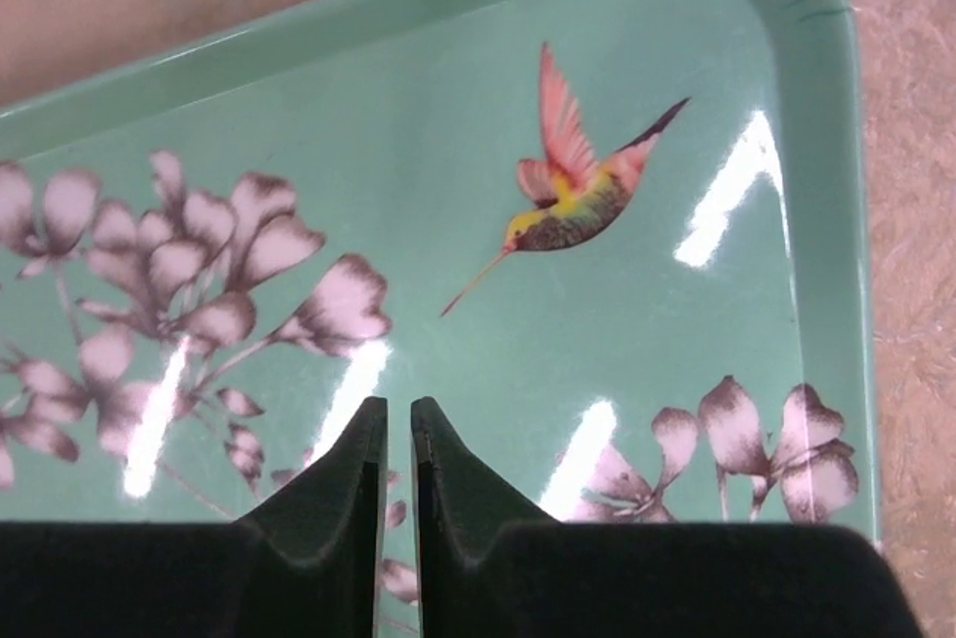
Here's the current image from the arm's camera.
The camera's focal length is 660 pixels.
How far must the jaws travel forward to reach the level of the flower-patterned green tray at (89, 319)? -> roughly 1.9 inches
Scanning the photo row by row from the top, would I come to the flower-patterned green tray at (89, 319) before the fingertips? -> yes
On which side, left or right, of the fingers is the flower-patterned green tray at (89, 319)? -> left
